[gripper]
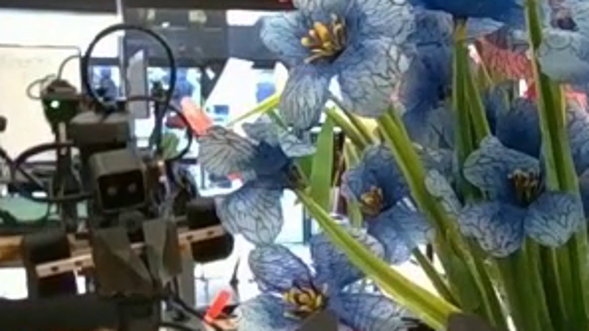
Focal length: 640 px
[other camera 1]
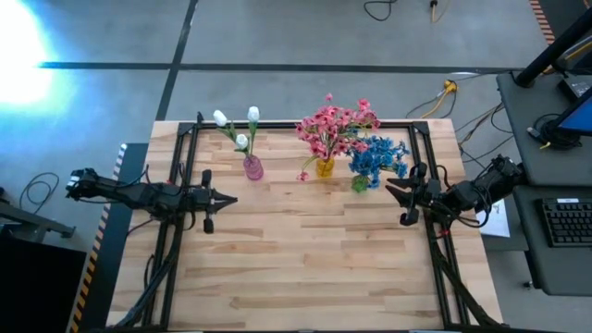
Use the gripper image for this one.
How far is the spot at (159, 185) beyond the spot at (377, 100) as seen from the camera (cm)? Close to 49.3 cm.
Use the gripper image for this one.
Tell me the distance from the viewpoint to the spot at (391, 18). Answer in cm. Roughly 13.4 cm from the viewpoint.
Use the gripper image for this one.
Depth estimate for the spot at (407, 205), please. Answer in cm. The depth is 13.9 cm.
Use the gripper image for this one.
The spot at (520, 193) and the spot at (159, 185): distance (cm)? approx 52.5 cm
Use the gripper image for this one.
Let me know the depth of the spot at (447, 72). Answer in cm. Looks like 13.9 cm.
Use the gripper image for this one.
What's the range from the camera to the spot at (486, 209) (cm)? 13.0 cm.
